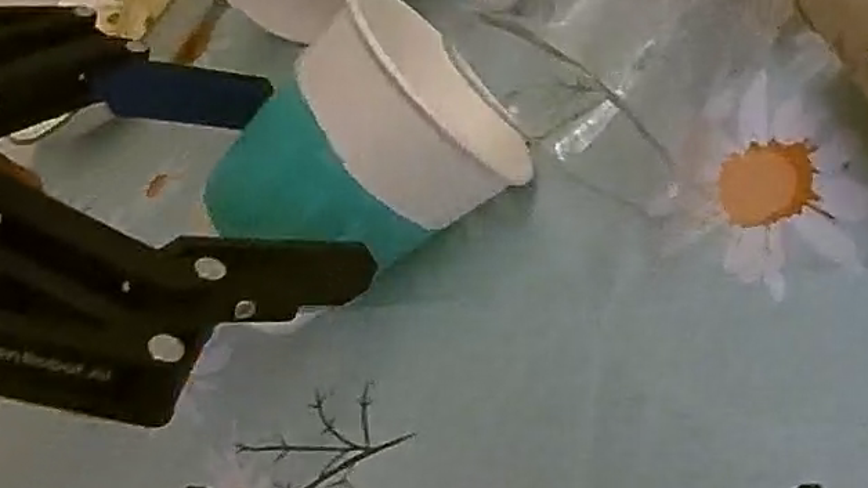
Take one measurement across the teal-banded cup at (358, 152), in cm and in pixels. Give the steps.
Actual span: about 6.1 cm
Endpoints: (276, 91), (453, 223)
Apparent span = sqrt((453 - 276)^2 + (223 - 91)^2) = 221 px
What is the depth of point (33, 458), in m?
0.34
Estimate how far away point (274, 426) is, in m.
0.27
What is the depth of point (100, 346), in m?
0.15
